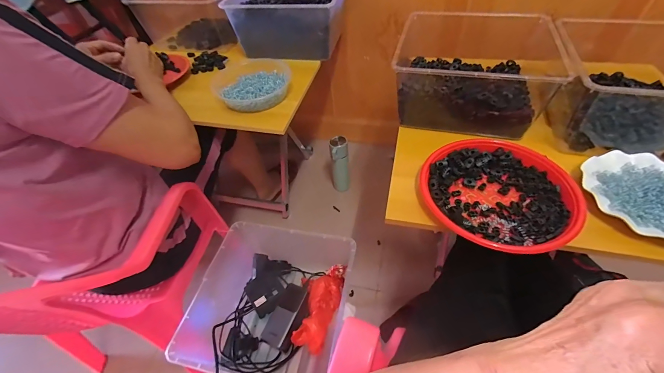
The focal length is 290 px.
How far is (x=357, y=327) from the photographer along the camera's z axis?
0.387m

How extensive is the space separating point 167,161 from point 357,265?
673mm

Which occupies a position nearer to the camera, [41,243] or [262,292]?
[41,243]

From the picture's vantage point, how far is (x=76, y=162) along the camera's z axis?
447 millimetres

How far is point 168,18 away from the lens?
1139mm

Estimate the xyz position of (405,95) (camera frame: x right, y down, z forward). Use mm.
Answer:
(153, -189, 609)

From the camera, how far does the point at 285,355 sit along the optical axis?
636 mm

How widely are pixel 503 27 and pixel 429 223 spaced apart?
26.76 inches

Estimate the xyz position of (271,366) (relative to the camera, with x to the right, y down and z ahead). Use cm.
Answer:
(-12.8, 37.9, 61.8)

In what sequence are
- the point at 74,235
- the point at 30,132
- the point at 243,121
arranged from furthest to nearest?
the point at 243,121, the point at 74,235, the point at 30,132

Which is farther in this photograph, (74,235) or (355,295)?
(355,295)

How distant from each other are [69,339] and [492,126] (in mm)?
1155

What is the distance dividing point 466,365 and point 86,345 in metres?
1.056

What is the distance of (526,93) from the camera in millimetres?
619

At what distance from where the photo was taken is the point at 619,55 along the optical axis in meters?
0.935

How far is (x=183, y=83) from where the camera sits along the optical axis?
0.811 m

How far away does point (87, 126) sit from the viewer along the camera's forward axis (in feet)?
1.310

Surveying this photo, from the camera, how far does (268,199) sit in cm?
113.6

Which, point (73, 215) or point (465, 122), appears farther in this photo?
point (465, 122)

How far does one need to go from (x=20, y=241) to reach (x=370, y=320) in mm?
811

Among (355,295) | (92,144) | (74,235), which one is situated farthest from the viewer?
(355,295)

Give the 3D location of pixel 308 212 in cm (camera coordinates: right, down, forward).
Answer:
(-9.4, 10.5, 117.6)

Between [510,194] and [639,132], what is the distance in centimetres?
30.7
